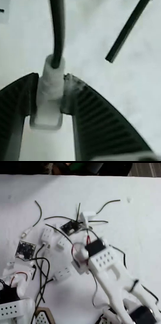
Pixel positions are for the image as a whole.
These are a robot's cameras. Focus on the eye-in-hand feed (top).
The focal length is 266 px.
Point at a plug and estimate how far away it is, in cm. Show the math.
Pixel: (46, 110)
Opposite edges: (37, 91), (63, 93)
Apparent span = sqrt((63 - 37)^2 + (93 - 91)^2) = 26 px
Actual span: about 1.2 cm
Depth = focal length * actual span / apparent span = 266 * 1.2 / 26 = 12.3 cm
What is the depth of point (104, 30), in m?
0.19
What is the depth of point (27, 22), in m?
0.19
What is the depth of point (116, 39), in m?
0.19
